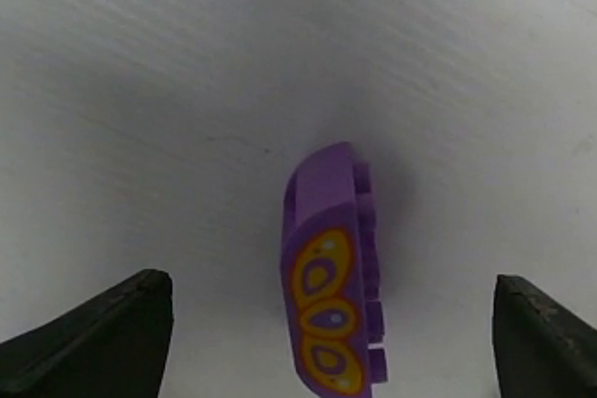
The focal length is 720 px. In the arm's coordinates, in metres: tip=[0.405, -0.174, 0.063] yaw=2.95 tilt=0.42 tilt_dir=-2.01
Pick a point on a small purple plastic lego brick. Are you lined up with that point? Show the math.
Small purple plastic lego brick: pixel (329, 264)
Spot straight below the gripper: (324, 249)
Gap right in the image ≈ 0.001 m
Gap up in the image ≈ -0.004 m
Image right, in the arm's axes = (cos(yaw), sin(yaw)) = (cos(2.95), sin(2.95)) = (-0.982, 0.190)
Image up, in the arm's axes = (-sin(yaw), cos(yaw)) = (-0.190, -0.982)
Move = gap right × image right + gap up × image up = 0.001 × (-0.982, 0.190) + (-0.004) × (-0.190, -0.982) = (0.000, 0.004) m
Goal = tip + move = (0.405, -0.174) + (0.000, 0.004) = (0.405, -0.170) m
Length of the move = √(0.000² + 0.004²) = 0.004 m
Lined up (within 0.02 m)? 0.004 < 0.02, so yes
